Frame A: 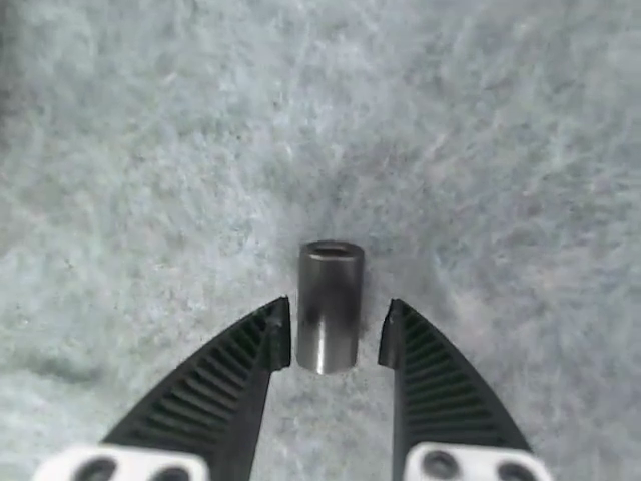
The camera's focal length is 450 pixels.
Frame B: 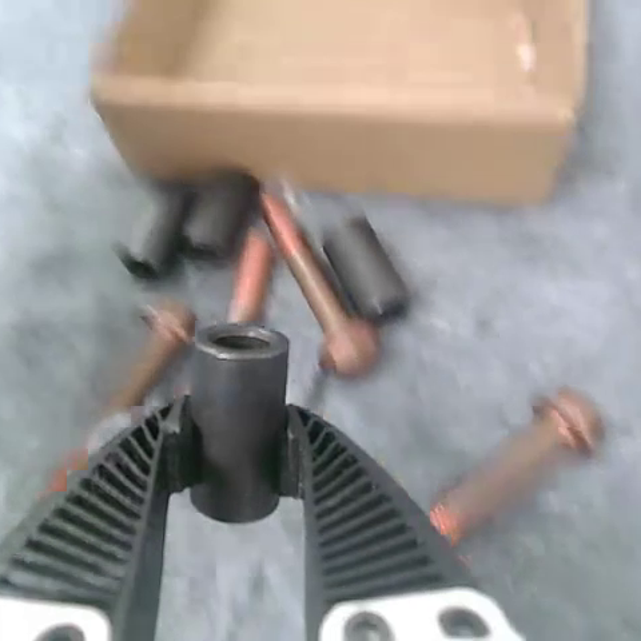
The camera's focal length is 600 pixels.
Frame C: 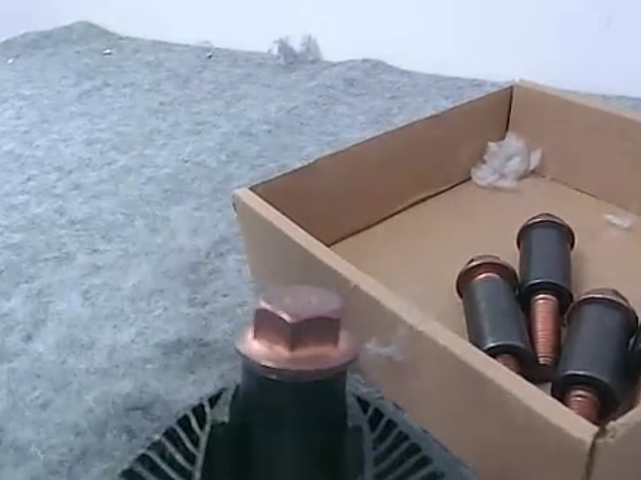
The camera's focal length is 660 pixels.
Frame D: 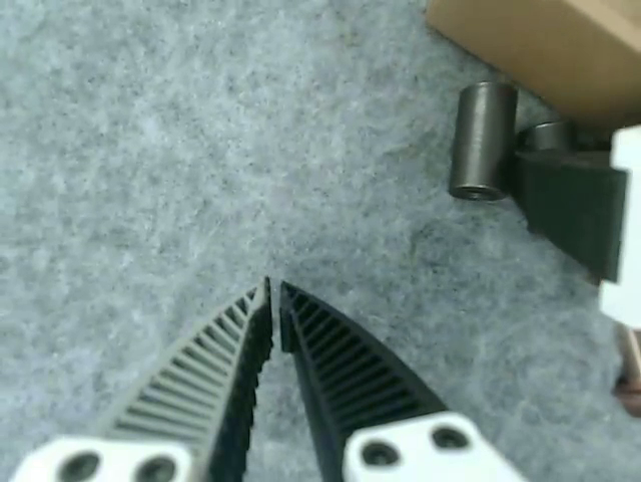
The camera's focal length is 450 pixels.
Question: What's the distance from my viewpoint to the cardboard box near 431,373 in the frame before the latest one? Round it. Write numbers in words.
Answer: Seventeen centimetres

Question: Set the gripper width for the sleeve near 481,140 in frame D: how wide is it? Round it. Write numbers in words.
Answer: Two centimetres

